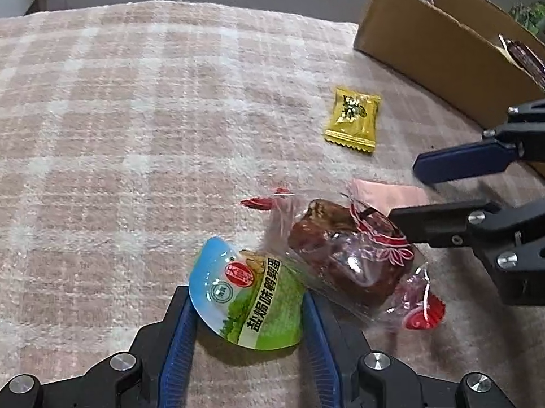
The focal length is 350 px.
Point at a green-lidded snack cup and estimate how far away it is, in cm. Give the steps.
Location: (251, 300)
Edge pixels: (232, 343), (263, 253)
Span in the image = √((263 - 232)² + (343 - 253)²) = 95 px
Physical span ≈ 3.3 cm
Distance = focal length × physical span / span in the image = 350 × 3.3 / 95 = 12.2 cm
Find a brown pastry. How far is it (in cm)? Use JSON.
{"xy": [347, 260], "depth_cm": 11.1}
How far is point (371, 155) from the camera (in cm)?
18.1
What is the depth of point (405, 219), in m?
0.14
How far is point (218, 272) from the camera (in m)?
0.11
